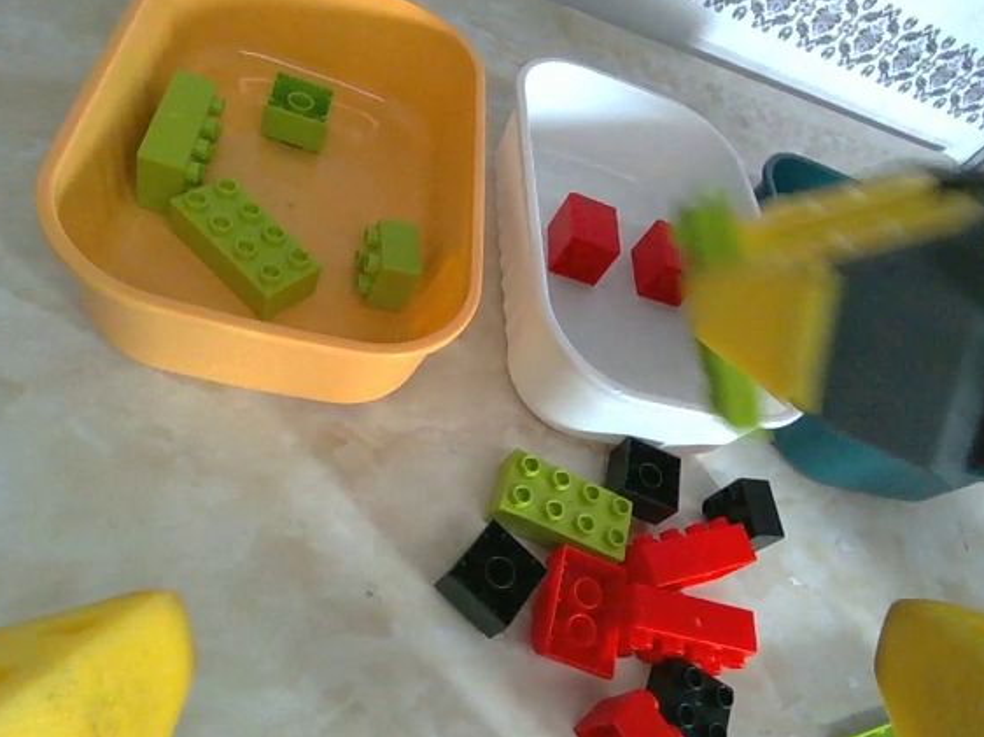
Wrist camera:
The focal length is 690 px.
Does the claw lie to the right of the green brick at x=219, y=221 here? True or false?
true
State whether the fingertips appear to the right or left of the lime brick at x=177, y=147 in the image.
right
Which side should the gripper move toward to decrease its distance from the orange tray at x=235, y=20?
left
vertically in the picture, does the orange tray at x=235, y=20 go down or up to reach the lime brick at x=177, y=147?
down
If we drive the gripper forward 0.4 m, do the fingertips go past the point where they'd be even with the lime brick at x=177, y=147? True or false?
true
When the orange tray at x=235, y=20 is moved to the green brick at x=219, y=221, is the motion up or down in the image?
down
